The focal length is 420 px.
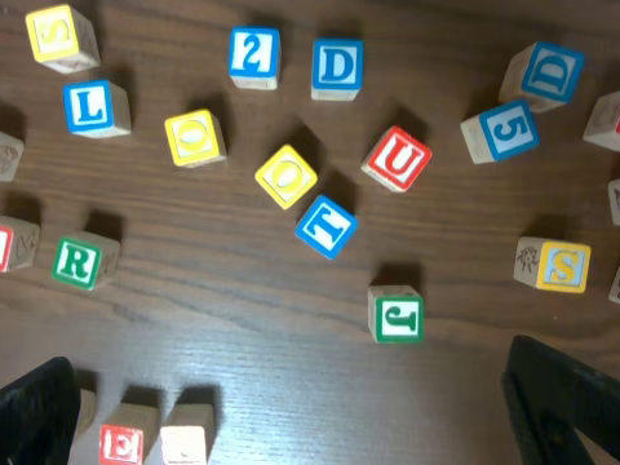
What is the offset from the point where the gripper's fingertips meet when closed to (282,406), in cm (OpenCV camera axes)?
(-1.4, 9.3, 21.2)

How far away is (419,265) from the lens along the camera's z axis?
29.9cm

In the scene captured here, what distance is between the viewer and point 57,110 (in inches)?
11.15

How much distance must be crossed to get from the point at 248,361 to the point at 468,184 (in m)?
0.199

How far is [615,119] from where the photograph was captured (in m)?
0.265

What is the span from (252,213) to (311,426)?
6.39 inches

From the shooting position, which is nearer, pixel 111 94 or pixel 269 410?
pixel 111 94

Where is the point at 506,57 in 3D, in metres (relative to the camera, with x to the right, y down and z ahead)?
(0.131, -0.117, 0.287)

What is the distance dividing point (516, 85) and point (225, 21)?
0.632 feet

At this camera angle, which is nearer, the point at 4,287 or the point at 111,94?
the point at 111,94

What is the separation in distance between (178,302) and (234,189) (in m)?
0.092

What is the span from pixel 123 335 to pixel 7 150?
15.2cm

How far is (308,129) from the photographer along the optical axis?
0.288 m

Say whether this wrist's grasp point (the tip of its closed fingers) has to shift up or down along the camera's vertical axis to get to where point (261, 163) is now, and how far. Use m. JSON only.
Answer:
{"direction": "up", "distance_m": 0.082}

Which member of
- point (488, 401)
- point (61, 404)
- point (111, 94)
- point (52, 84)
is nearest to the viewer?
point (61, 404)

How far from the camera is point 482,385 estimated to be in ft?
1.011

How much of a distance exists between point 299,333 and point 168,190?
138 millimetres

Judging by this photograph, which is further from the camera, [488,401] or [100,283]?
[488,401]

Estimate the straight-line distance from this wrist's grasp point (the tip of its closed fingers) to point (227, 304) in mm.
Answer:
211

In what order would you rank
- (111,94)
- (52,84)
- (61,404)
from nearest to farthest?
(61,404) → (111,94) → (52,84)

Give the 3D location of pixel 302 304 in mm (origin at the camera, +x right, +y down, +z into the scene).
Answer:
(-6, 51, 300)

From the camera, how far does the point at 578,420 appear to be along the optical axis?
75 millimetres

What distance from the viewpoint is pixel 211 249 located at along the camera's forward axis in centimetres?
29.5

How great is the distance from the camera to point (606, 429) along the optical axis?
69mm

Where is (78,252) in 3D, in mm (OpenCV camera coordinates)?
(-152, 13, 263)

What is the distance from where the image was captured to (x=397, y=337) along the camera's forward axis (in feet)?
0.893

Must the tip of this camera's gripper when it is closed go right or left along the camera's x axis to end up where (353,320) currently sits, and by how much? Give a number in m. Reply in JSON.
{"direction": "right", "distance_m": 0.037}
